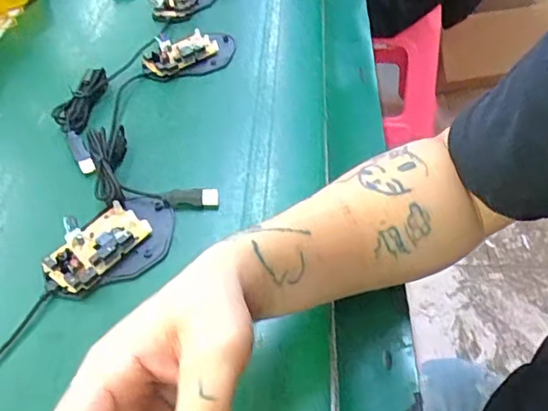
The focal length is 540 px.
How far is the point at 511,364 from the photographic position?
116.1 cm

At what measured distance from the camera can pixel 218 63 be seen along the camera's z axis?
603 mm

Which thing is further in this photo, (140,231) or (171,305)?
(140,231)

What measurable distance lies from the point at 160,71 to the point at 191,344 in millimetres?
426

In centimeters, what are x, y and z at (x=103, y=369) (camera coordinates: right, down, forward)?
(-7.1, 6.8, 22.0)

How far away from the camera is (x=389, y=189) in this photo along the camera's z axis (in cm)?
34.4

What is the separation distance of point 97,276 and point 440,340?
0.956m

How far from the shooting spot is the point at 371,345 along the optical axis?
35.6 centimetres

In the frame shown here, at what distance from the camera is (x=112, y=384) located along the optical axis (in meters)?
0.215

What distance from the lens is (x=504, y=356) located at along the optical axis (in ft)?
3.847

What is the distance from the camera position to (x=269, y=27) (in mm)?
646

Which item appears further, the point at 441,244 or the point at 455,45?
the point at 455,45

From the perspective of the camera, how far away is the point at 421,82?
54.28 inches

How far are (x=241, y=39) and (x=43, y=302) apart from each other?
38.3 centimetres

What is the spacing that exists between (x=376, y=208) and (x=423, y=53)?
1.104 metres

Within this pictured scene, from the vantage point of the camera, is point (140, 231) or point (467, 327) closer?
point (140, 231)

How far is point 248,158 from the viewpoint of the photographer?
48.8 cm

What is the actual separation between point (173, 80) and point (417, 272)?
352 millimetres

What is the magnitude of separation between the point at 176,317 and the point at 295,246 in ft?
0.294

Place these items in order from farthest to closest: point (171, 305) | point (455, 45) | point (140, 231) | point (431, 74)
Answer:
point (455, 45), point (431, 74), point (140, 231), point (171, 305)

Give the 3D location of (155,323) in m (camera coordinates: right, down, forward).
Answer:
(-0.054, 0.053, 0.242)

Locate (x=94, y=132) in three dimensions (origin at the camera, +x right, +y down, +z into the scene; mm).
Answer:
(-172, -70, 510)

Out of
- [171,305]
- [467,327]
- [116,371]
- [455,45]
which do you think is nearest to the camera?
[116,371]
